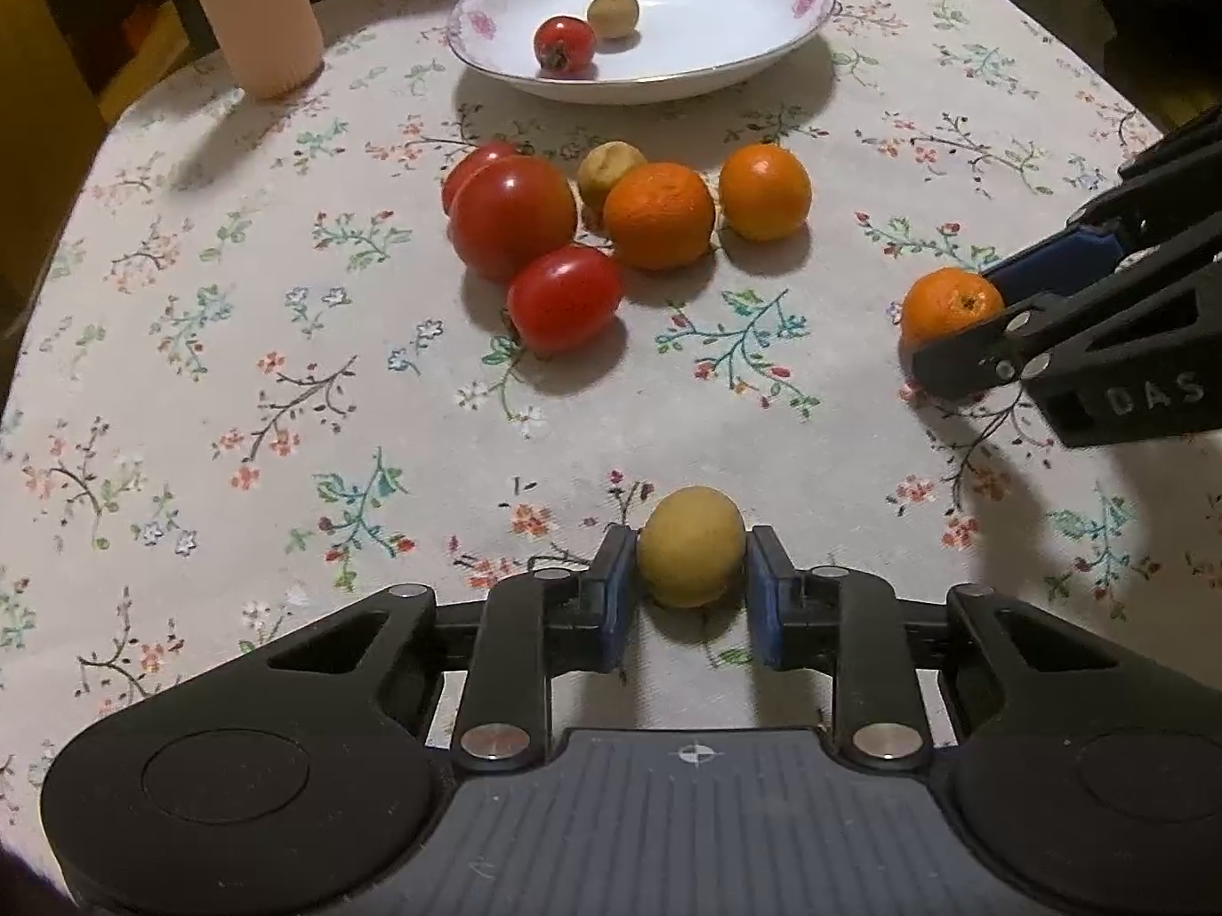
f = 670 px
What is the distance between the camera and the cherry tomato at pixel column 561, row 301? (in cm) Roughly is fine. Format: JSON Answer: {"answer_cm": 18}
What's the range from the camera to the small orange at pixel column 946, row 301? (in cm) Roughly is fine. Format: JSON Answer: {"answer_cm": 18}
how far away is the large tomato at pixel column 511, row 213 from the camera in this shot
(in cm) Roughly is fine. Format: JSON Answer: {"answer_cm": 19}
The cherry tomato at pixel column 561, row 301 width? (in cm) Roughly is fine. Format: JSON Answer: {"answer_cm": 3}
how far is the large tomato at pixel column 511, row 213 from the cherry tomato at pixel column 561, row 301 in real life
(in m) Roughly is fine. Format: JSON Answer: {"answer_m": 0.03}
